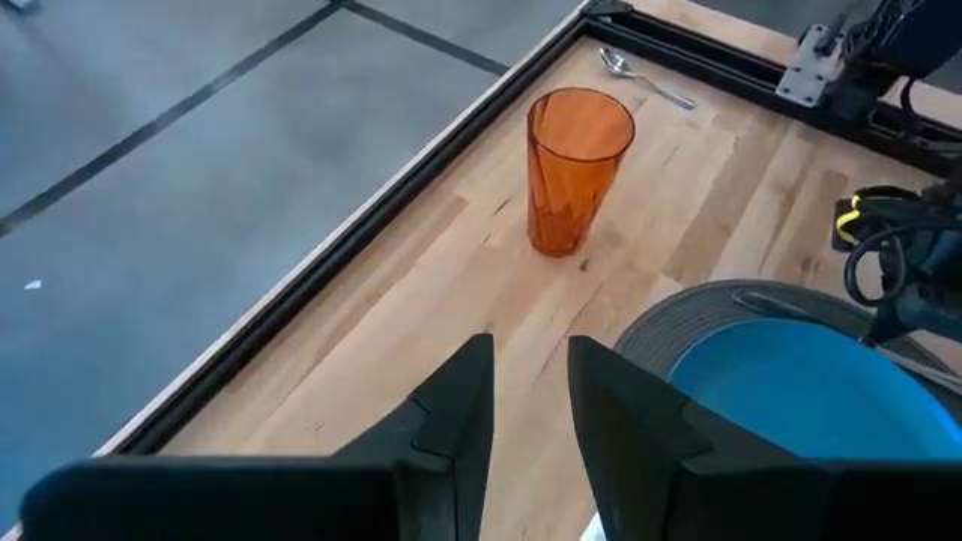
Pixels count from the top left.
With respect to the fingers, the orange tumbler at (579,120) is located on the right.
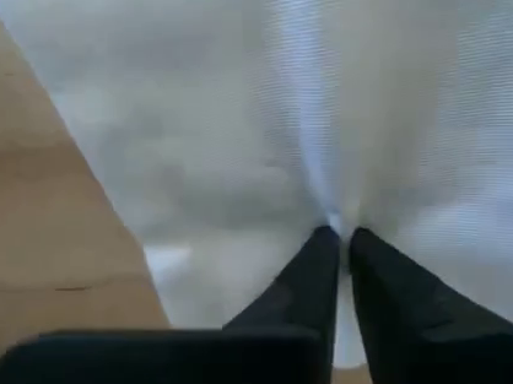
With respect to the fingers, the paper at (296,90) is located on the left.
